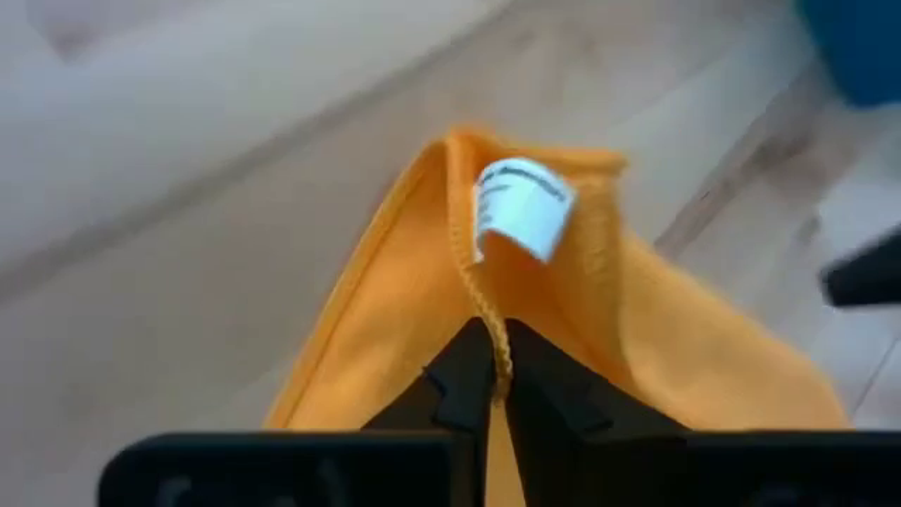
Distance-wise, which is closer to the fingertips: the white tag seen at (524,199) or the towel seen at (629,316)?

the white tag

